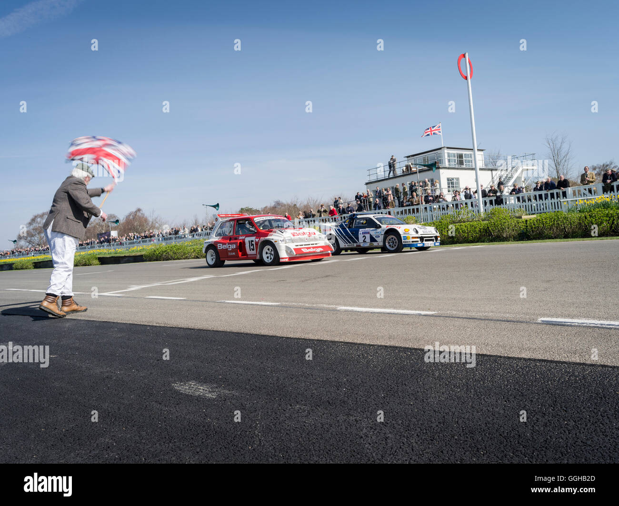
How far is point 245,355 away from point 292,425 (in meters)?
1.77

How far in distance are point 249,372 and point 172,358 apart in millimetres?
1035

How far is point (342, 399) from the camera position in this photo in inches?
134

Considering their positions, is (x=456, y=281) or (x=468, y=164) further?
(x=468, y=164)

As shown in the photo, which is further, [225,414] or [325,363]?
[325,363]

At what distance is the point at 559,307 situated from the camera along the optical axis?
19.5 ft

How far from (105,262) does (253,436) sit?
101 feet

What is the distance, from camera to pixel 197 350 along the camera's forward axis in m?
5.05

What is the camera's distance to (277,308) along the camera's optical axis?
7375mm

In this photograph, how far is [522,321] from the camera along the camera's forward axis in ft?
17.5

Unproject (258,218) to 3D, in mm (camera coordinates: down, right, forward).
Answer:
(-1178, -1735, 16609)

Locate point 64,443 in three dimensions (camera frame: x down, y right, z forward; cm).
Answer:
(117, -150, 301)

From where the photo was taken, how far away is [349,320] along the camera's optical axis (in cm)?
615

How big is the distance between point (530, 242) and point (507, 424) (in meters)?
17.1

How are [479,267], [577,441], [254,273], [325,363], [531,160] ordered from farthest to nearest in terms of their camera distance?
[531,160]
[254,273]
[479,267]
[325,363]
[577,441]

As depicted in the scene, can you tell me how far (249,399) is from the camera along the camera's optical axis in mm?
3518

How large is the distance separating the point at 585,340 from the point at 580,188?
20.4m

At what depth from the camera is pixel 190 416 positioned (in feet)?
10.8

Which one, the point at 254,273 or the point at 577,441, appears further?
the point at 254,273

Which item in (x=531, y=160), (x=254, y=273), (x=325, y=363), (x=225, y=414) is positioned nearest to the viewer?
(x=225, y=414)

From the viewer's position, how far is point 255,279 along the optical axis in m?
12.0

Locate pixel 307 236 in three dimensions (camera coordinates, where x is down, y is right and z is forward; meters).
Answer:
(-0.53, -0.07, 15.95)

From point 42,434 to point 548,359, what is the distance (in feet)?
12.2
